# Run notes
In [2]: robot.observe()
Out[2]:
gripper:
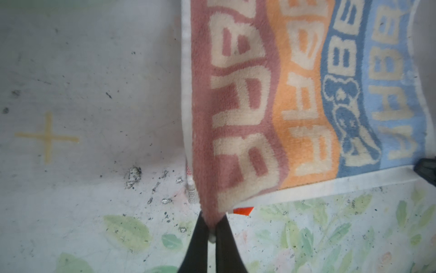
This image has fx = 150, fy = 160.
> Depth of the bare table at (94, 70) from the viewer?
The bare table at (94, 70) sits about 10.5 cm away.
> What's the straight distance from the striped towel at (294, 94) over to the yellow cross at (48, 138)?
About 17.9 cm apart.
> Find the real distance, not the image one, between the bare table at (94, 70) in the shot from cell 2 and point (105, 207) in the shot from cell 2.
Straight line: 9.6 cm.
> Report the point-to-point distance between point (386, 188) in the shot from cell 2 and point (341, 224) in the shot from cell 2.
Best guess: 9.1 cm.
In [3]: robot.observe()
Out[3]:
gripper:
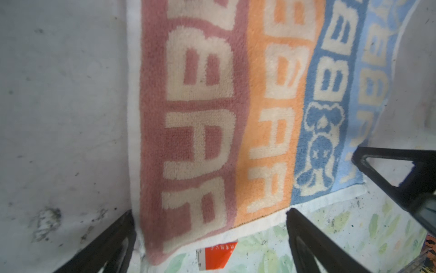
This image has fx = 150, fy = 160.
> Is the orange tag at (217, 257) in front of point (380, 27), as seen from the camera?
yep
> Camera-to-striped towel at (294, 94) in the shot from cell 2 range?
I'd estimate 11.9 cm.
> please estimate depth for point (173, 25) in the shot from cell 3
Roughly 7.9 cm.
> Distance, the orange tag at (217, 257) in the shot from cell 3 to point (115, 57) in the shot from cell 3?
About 14.0 cm.
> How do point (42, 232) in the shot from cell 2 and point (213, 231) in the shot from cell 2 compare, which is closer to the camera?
Pretty sure it's point (213, 231) in the shot from cell 2.
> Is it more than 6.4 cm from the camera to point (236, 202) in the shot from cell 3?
yep
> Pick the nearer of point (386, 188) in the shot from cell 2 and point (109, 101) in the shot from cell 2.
Point (109, 101) in the shot from cell 2 is closer to the camera.
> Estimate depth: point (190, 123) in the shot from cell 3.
Estimated at 9.0 cm.
